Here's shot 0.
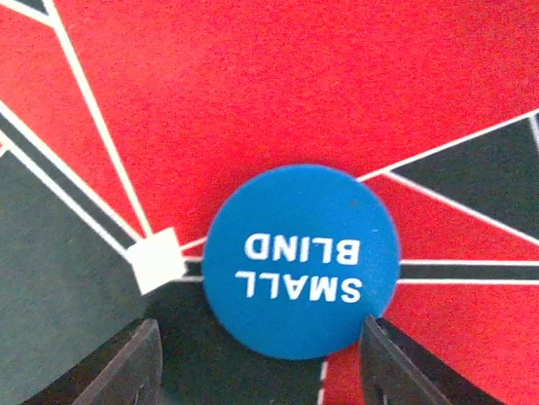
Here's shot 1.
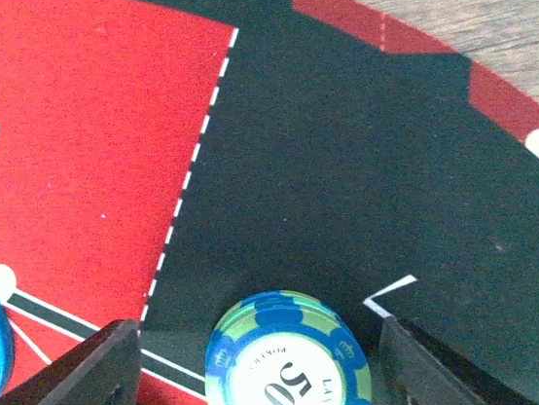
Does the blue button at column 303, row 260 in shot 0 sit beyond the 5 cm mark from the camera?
Yes
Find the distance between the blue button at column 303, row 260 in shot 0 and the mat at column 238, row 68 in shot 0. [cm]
4.9
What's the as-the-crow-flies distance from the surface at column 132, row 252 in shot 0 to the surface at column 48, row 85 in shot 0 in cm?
4.4
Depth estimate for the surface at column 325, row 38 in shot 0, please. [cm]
9.2
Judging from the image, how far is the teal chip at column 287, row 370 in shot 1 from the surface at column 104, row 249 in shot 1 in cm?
5.7
